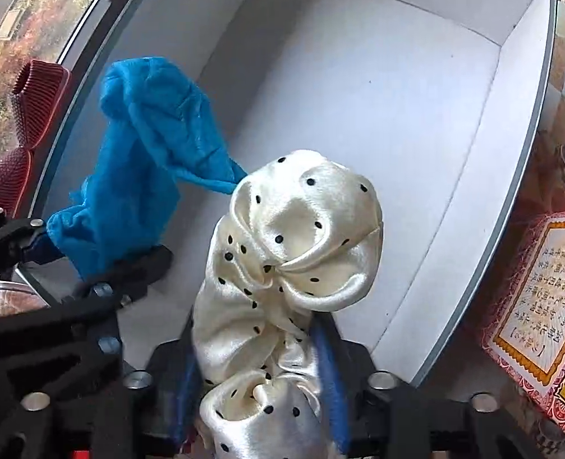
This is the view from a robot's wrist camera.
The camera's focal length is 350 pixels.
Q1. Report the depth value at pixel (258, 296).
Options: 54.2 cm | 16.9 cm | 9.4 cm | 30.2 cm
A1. 9.4 cm

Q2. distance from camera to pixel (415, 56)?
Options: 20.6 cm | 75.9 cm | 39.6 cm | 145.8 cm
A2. 20.6 cm

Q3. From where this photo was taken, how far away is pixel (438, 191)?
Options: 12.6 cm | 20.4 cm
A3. 20.4 cm

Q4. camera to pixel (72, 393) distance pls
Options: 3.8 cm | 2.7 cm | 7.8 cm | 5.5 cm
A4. 7.8 cm

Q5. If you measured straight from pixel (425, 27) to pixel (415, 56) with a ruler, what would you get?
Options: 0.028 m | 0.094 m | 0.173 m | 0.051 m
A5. 0.028 m

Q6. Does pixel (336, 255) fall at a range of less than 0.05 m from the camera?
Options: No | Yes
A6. No

